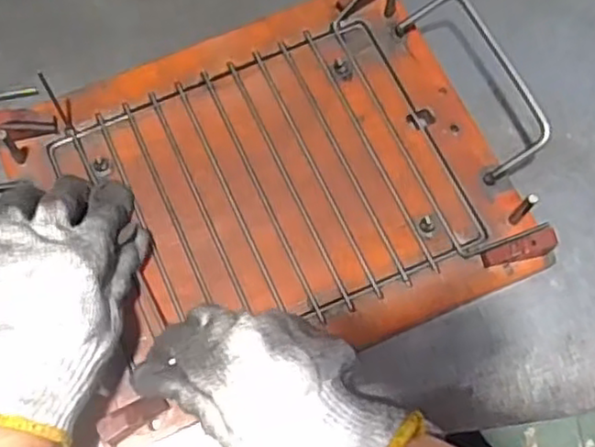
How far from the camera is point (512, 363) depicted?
432 mm

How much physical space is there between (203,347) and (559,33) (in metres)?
0.363

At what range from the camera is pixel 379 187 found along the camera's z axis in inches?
18.10

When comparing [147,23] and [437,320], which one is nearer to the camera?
[437,320]

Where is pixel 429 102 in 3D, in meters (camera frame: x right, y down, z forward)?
(0.091, -0.083, 0.485)

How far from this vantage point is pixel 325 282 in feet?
1.424

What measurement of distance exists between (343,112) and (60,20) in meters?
0.234

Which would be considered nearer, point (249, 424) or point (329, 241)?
point (249, 424)

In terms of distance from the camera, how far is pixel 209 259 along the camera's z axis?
0.439m

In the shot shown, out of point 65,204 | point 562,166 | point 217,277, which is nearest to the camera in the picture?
point 65,204

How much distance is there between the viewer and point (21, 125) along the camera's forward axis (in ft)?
1.478

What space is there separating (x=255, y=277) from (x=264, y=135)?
0.338ft

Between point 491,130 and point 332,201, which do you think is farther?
point 491,130

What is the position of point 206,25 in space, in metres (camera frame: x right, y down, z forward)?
(-0.070, -0.149, 0.519)

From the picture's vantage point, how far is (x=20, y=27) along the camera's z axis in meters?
0.519

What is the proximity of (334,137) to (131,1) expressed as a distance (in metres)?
0.200

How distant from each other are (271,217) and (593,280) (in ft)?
0.699

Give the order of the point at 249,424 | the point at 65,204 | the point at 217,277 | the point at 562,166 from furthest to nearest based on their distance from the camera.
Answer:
the point at 562,166 > the point at 217,277 > the point at 65,204 > the point at 249,424

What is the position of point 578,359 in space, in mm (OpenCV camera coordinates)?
(176, 86, 436)

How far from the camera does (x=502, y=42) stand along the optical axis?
1.714ft

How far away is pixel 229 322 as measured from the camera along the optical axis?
35.0 centimetres

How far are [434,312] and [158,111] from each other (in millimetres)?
233

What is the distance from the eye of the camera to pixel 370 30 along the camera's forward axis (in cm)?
50.6
